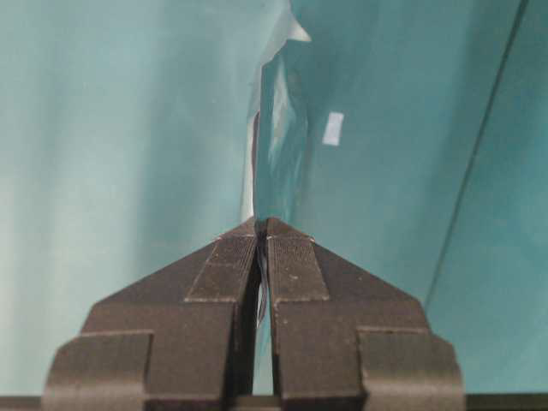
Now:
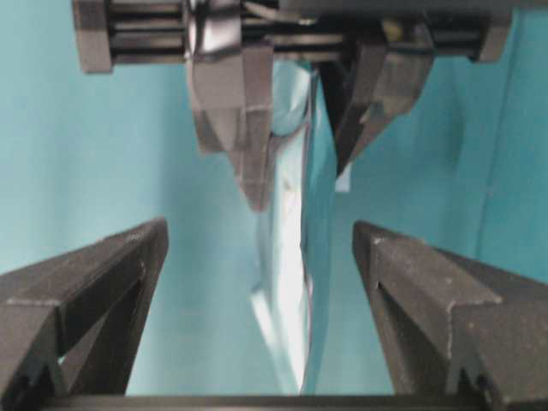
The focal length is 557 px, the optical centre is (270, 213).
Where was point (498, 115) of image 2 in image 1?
[487, 103]
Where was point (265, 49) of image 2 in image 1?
moved
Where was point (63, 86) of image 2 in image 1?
[53, 21]
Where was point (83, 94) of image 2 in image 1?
[73, 33]
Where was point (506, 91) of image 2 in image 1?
[498, 80]
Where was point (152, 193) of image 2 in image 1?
[136, 140]
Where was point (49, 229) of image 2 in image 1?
[28, 165]
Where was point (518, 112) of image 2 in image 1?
[506, 102]
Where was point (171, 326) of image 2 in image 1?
[143, 271]
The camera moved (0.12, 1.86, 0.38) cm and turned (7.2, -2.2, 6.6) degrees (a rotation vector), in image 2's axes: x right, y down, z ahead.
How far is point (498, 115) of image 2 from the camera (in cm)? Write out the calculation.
In image 1: (487, 103)
Lens distortion: small
With the camera's turn undone = (487, 103) rotated by (-7.2, 2.2, -6.6) degrees = (497, 148)
Disparity in y = 148 - 115 = 33 px
Pixels from centre = 148 - 213 = -65 px
Depth = (focal length * move down - pixels from centre * move ahead) / disparity = (557 * 1.86 - (-65) * 0.38) / 33 = (1036.02 - (-24.7)) / 33 = 1060.72 / 33 = 32.1 cm
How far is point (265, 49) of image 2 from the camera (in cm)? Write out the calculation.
In image 1: it moved, so can't triangulate
Depth by eye ~ 18.6 cm
